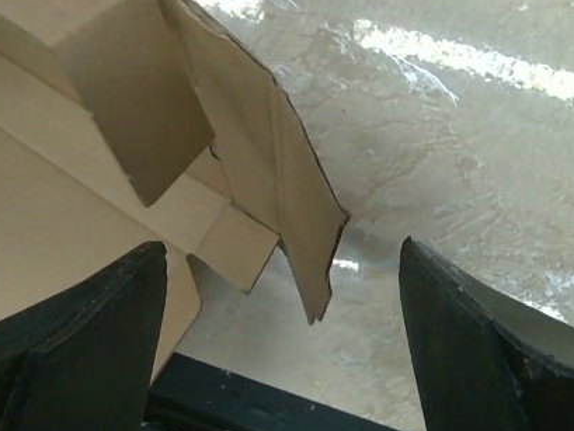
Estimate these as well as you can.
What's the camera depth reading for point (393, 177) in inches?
9.9 inches
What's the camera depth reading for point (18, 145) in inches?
10.1 inches
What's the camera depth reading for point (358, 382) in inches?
10.6 inches
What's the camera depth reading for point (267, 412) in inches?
11.0 inches
